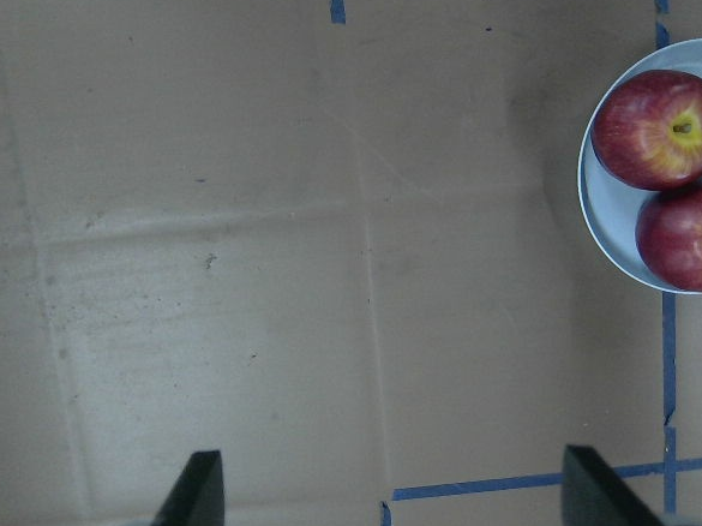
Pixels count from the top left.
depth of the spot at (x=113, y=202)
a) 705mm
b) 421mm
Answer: b) 421mm
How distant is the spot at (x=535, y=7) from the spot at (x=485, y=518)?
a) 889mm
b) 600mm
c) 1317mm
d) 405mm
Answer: d) 405mm
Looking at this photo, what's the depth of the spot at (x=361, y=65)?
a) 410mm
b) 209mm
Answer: a) 410mm
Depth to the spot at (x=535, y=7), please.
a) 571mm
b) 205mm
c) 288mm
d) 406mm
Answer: d) 406mm
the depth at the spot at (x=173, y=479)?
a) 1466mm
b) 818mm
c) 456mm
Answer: c) 456mm
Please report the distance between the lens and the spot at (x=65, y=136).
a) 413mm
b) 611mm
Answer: a) 413mm
